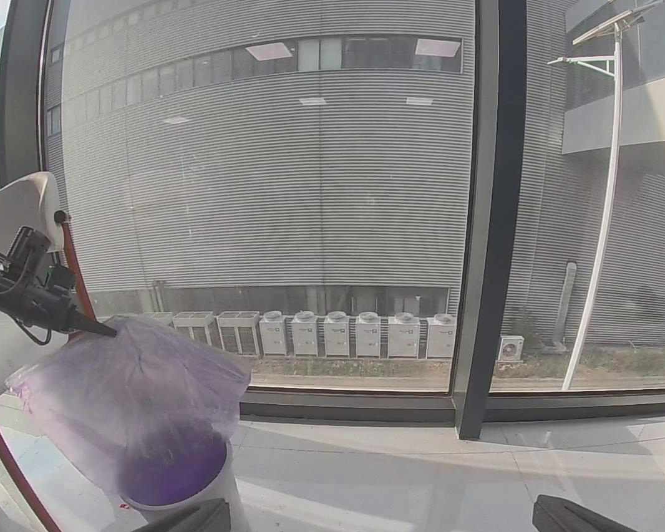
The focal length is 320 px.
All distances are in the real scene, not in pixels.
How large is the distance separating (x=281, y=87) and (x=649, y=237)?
1.13 meters

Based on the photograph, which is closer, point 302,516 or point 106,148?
point 302,516

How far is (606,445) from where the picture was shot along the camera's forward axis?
657 mm

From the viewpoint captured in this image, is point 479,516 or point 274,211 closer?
point 479,516

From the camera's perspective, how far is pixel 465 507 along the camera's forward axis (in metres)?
0.56

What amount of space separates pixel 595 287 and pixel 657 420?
584mm

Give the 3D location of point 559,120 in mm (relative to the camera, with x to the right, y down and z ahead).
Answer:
(565, -413, 715)

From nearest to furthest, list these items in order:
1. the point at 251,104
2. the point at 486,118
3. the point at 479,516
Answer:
the point at 479,516 < the point at 486,118 < the point at 251,104

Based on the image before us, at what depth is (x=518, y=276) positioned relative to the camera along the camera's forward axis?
81.8cm

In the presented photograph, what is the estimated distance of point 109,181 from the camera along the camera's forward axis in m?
0.95

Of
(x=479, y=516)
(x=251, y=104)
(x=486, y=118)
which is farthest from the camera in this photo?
(x=251, y=104)

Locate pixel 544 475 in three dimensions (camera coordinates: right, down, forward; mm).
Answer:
(545, 519, 605)

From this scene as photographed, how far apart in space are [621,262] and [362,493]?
0.99 m

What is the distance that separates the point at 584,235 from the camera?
764mm

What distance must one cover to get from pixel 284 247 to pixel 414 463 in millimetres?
685

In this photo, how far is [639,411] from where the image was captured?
2.470ft

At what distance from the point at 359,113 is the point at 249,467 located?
0.95 metres

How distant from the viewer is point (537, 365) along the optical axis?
860mm

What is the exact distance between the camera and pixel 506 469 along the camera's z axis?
2.129ft

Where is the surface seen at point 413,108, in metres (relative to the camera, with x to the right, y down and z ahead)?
(0.193, -0.405, 0.797)

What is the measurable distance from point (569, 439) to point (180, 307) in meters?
1.29

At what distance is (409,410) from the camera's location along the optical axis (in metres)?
0.88

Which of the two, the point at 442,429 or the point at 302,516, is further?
the point at 442,429
